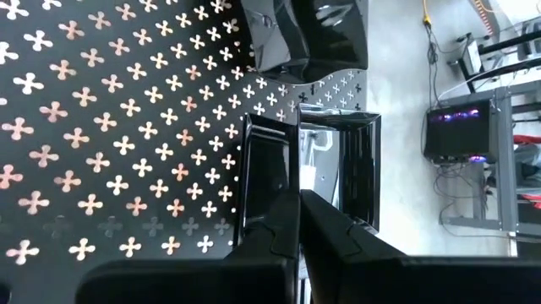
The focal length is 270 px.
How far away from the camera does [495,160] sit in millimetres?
2219

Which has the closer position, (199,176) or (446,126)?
(199,176)

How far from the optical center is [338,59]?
0.538 feet

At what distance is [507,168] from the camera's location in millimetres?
2219

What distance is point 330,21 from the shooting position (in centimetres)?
16.8

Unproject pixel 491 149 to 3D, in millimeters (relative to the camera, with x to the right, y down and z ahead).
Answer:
(1712, -15, 2151)

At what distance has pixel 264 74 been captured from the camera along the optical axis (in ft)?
0.501

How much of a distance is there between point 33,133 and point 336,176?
126mm

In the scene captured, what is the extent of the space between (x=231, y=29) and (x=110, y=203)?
0.333 feet

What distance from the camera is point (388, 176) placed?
2.042 meters

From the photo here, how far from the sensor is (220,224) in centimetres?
13.0

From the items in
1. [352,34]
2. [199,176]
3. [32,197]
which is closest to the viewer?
[32,197]

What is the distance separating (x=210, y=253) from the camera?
0.126m

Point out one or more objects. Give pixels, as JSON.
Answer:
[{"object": "small square glossy black plate", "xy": [338, 170]}]

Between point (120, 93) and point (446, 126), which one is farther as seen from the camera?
point (446, 126)

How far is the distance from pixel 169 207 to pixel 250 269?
0.092 metres

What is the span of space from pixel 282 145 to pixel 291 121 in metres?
0.021

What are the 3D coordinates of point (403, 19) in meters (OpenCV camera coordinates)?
(1.128, -1.165, 2.395)
